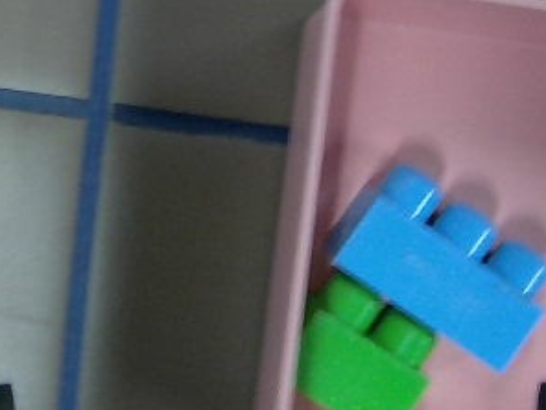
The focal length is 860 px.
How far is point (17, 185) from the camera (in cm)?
41.1
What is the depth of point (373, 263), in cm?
38.7
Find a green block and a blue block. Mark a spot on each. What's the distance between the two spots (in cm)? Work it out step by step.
Green block: at (347, 373), depth ≈ 39.1 cm
Blue block: at (434, 272), depth ≈ 38.9 cm
Difference in the image plane ≈ 6.1 cm
Depth difference = 39.1 − 38.9 = 0.2 cm
Distance = √(difference in the image plane² + depth difference²) = √(6.1² + 0.2²) = 6.1 cm
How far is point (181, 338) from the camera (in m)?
0.42
